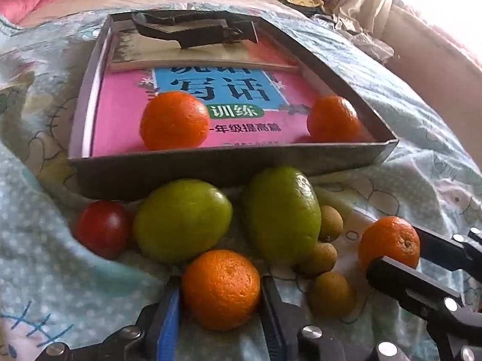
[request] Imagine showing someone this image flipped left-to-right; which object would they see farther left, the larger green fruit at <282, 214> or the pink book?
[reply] the larger green fruit
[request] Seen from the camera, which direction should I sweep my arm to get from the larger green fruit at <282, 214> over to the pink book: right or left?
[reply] left
